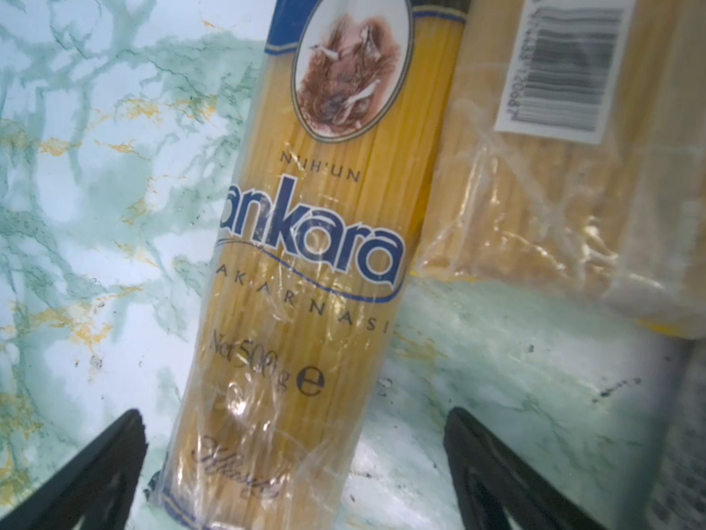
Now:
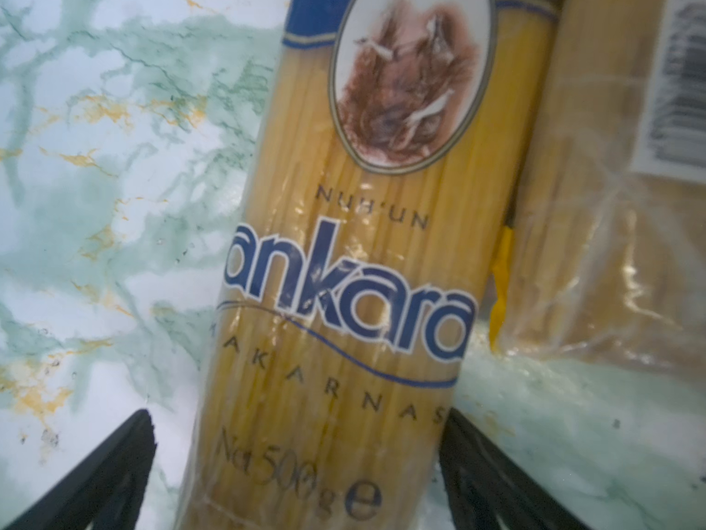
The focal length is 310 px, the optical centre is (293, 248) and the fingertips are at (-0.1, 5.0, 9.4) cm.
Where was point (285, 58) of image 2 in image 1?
[266, 62]
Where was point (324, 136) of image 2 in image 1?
[288, 116]
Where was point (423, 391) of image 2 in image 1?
[357, 303]
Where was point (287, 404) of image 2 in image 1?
[258, 310]
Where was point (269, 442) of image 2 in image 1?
[245, 337]
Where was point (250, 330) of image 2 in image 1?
[234, 259]
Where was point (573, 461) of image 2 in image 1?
[495, 379]
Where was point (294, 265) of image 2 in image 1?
[264, 209]
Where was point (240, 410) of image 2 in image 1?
[226, 316]
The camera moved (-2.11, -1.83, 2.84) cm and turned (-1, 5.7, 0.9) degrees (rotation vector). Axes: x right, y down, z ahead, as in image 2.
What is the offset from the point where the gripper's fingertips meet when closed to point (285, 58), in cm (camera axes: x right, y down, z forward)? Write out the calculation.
Match in image 1: (266, 62)
Lens distortion: small
Corrected for the turn = (266, 62) rotated by (1, -5.7, -0.9) degrees = (231, 53)
Disparity in x = 231 - 285 = -54 px
Pixels from centre = 231 - 293 = -62 px
Depth = (focal length * move right - pixels from centre * move ahead) / disparity = (310 * (-2.11) - (-62) * 2.84) / (-54) = (-654.1 - (-176.08)) / (-54) = -478.02 / (-54) = 8.9 cm
Right of the camera: about -0.2 cm
Down from the camera: about -5.1 cm
From the fingertips = (right, down, depth) - fingertips = (-0.2, -5.1, 8.9) - (-0.1, 5.0, 9.4) = (-0.1, -10.1, -0.5) cm
Would the fingertips close on that exact spot? no
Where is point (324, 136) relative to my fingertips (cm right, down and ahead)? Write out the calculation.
Match in image 1: (288, 116)
Lens distortion: small
Corrected for the turn = (288, 116) rotated by (1, -5.7, -0.9) degrees = (255, 109)
Disparity in x = 255 - 324 = -69 px
Pixels from centre = 255 - 293 = -38 px
Depth = (focal length * move right - pixels from centre * move ahead) / disparity = (310 * (-2.11) - (-38) * 2.84) / (-69) = (-654.1 - (-107.92)) / (-69) = -546.18 / (-69) = 7.9 cm
Right of the camera: about 0.8 cm
Down from the camera: about -2.7 cm
From the fingertips = (right, down, depth) - fingertips = (0.8, -2.7, 7.9) - (-0.1, 5.0, 9.4) = (0.9, -7.7, -1.5) cm
Would the fingertips close on that exact spot? no
